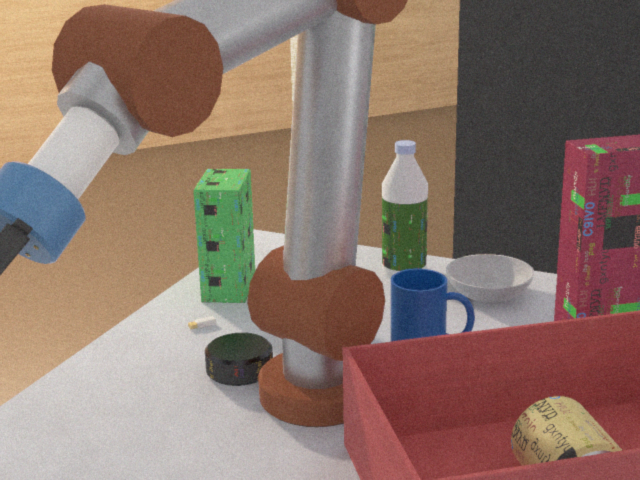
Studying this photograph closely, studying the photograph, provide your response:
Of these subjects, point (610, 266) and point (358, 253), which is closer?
point (610, 266)

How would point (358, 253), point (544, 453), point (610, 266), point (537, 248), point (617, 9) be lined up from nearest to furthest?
point (544, 453)
point (610, 266)
point (358, 253)
point (617, 9)
point (537, 248)

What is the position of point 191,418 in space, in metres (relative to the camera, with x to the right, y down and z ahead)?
(-0.150, 0.208, 1.212)

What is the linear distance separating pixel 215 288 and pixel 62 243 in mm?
625

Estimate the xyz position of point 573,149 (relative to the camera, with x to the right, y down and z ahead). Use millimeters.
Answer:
(301, -107, 1236)

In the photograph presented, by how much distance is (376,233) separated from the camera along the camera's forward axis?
134.88 inches

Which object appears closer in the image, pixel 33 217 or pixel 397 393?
pixel 33 217

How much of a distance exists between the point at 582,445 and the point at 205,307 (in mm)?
666

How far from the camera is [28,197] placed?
860 millimetres

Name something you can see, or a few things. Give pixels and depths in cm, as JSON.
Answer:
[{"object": "mug", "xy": [422, 305], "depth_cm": 129.6}, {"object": "box", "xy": [225, 235], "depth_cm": 147.0}]

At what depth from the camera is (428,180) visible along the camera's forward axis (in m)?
3.932

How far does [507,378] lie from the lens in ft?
3.825

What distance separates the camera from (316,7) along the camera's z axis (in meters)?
1.045

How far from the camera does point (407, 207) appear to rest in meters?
1.528

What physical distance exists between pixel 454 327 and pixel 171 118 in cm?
61.9

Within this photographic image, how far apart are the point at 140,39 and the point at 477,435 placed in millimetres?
574

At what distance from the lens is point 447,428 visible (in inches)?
46.12

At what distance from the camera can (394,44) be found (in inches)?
187.30
